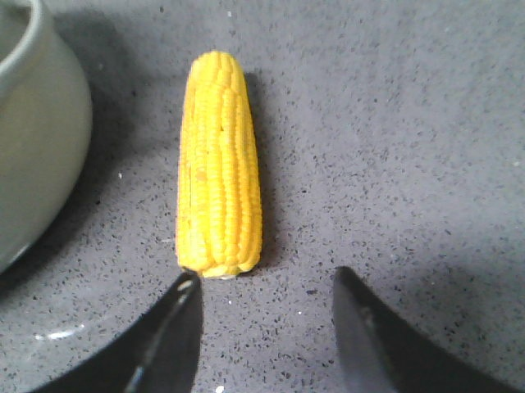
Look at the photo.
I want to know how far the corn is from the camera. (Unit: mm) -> 221 millimetres.
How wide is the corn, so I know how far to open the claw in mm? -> 48 millimetres.
